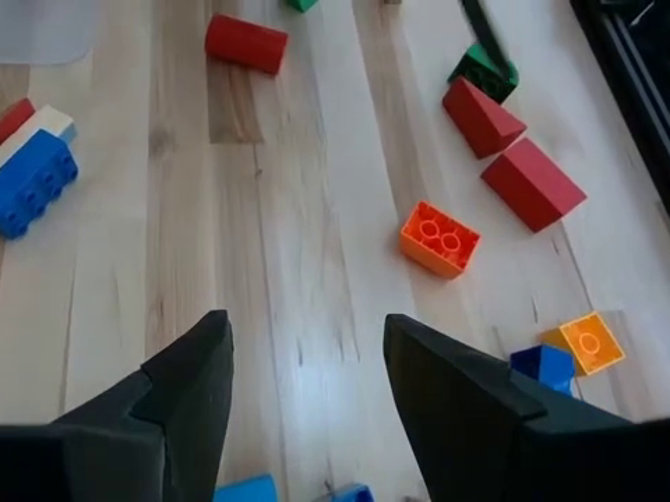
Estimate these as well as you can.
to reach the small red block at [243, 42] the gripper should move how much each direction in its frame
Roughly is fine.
It needs 3 cm left, 8 cm up and 29 cm forward.
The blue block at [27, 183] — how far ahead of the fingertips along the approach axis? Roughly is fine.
Close to 17 cm.
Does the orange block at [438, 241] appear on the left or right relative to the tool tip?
The orange block at [438, 241]? right.
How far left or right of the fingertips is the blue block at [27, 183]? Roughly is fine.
Estimate: 16 cm left.
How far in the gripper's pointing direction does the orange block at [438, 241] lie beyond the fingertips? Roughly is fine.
That'd be 19 cm.
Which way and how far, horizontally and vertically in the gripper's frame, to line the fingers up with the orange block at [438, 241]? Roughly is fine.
The in-plane displacement from the gripper axis to the orange block at [438, 241] amounts to 10 cm right and 4 cm down.
